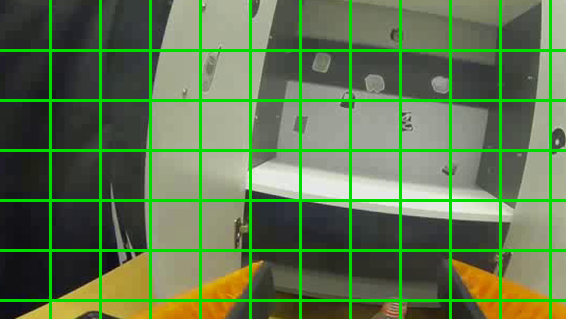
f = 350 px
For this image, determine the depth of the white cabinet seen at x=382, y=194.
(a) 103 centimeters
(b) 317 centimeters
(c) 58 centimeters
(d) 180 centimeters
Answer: c
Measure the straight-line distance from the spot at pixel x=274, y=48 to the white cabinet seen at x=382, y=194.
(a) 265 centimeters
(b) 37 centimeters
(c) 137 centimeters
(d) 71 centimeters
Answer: b
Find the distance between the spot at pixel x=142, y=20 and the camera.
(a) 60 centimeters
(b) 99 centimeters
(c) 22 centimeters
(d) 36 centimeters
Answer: b
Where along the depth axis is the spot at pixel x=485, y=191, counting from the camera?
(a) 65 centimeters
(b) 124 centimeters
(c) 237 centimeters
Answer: a
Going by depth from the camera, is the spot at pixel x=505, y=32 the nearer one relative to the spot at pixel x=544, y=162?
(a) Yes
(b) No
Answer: b
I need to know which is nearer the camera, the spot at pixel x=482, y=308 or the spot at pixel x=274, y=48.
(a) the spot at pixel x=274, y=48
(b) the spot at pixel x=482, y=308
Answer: b
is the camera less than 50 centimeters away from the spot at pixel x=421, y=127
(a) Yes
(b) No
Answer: b
